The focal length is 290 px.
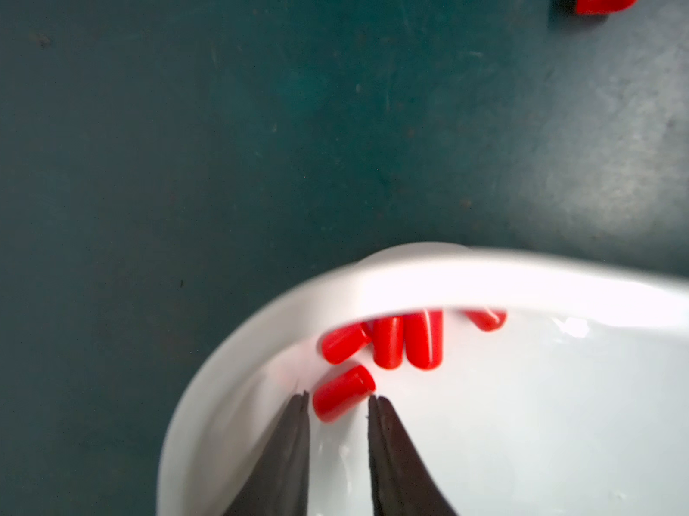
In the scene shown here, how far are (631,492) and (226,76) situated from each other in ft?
0.62

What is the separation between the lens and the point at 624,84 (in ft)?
0.26

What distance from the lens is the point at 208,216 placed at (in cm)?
10.6

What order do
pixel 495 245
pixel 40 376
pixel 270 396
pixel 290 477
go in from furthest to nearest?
pixel 40 376 → pixel 270 396 → pixel 495 245 → pixel 290 477

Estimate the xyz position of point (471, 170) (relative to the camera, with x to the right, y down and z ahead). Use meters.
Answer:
(0.039, -0.025, 0.088)

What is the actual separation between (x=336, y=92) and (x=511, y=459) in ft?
0.44

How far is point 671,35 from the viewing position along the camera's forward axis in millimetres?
74

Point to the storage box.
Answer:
(514, 277)

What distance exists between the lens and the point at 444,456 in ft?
0.36

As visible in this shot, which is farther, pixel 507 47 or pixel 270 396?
pixel 270 396

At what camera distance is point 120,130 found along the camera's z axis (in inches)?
4.09

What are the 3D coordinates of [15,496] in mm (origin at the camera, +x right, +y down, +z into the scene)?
(-182, 124, 160)

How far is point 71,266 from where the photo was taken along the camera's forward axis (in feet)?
0.40

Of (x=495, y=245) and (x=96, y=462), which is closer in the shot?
(x=495, y=245)

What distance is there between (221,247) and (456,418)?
104mm

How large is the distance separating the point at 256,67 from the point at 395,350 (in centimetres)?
9.8

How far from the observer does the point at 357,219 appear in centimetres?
9.7

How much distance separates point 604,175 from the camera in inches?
3.27
